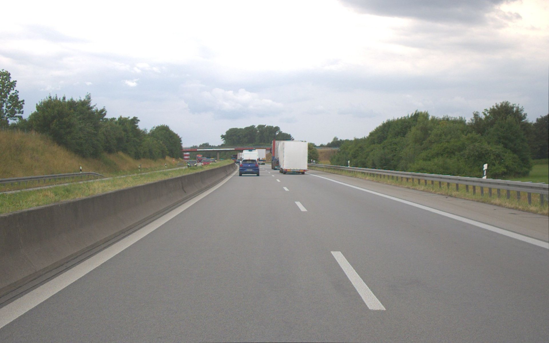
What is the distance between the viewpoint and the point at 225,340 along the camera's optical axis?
8.16 m

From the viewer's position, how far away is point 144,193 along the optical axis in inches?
925

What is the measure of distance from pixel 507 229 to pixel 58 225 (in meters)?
10.1

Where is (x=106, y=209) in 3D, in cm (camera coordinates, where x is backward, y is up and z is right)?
(-1794, -76, -304)

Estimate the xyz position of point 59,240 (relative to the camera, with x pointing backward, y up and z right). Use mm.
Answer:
(-13813, -1011, -3012)

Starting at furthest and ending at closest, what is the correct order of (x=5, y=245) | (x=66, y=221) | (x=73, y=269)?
(x=66, y=221)
(x=73, y=269)
(x=5, y=245)

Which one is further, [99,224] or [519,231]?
[519,231]

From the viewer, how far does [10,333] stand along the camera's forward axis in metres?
8.52

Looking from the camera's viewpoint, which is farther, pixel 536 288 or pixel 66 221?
pixel 66 221

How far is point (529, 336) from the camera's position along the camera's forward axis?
832cm

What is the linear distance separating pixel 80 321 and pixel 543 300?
485 cm

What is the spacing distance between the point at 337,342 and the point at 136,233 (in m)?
11.6

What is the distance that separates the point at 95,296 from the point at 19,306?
1.00 metres

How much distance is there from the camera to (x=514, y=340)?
820cm

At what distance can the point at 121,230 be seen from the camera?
18.3m

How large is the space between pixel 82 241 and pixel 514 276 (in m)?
6.63

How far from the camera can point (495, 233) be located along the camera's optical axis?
19.4m

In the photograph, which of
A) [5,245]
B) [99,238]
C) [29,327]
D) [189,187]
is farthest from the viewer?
[189,187]

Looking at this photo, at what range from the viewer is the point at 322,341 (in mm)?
8217

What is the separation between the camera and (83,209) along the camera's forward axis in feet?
52.0

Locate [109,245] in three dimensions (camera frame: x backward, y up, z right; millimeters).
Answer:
(-16568, -1296, -2758)

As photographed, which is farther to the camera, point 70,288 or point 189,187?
point 189,187

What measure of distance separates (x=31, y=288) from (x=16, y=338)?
3.07m
